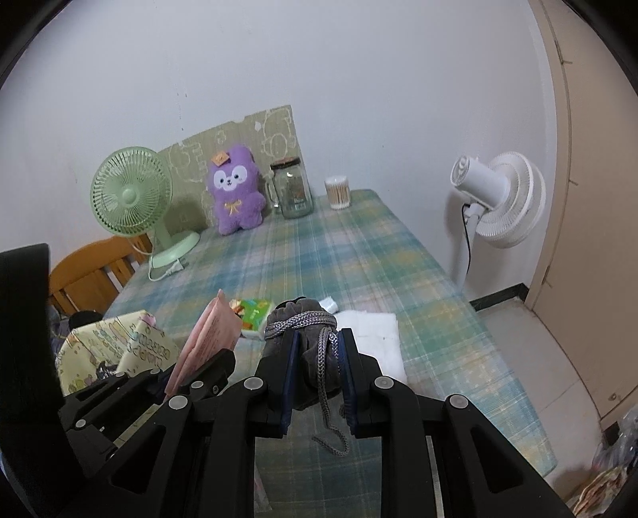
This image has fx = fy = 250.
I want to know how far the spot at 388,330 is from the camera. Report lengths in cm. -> 24.1 cm
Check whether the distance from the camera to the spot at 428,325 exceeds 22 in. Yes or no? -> No
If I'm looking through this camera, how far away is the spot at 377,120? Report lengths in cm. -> 56.2 cm
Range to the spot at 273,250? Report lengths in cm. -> 47.9 cm
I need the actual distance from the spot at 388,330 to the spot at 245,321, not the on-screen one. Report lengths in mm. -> 171 mm
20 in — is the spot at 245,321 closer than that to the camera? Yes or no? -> Yes
